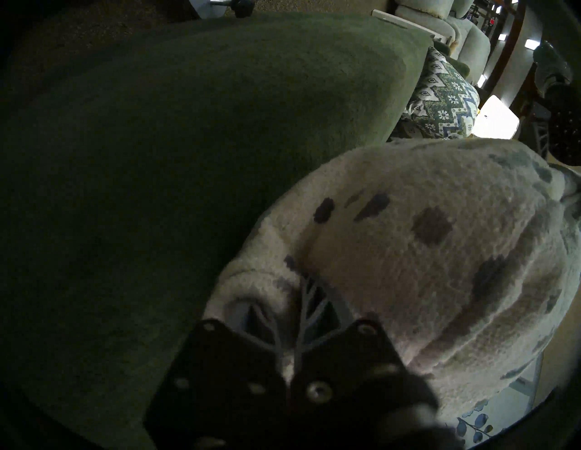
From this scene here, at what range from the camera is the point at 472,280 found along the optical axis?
2.80 inches

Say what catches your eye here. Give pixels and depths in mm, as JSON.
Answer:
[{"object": "fabric", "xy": [408, 251], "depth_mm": 84}]

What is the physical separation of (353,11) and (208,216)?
1723 millimetres

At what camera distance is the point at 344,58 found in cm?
27.2

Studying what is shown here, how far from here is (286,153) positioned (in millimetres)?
175

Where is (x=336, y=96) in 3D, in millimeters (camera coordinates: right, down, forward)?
(55, -140, 234)

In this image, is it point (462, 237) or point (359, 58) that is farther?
point (359, 58)

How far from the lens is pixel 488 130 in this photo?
140.1 cm

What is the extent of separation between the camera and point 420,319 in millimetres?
79

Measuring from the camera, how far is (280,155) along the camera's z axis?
17.1cm

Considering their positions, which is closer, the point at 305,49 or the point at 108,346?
the point at 108,346

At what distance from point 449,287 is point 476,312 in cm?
1.4

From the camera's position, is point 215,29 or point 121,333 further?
point 215,29

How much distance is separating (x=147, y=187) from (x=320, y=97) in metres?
0.186

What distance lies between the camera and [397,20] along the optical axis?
1.306 metres

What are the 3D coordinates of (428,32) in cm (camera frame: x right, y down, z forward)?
(103.2, -139.1, 126.4)

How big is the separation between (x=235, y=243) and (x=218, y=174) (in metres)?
0.045

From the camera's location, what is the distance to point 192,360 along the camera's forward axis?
0.061 m
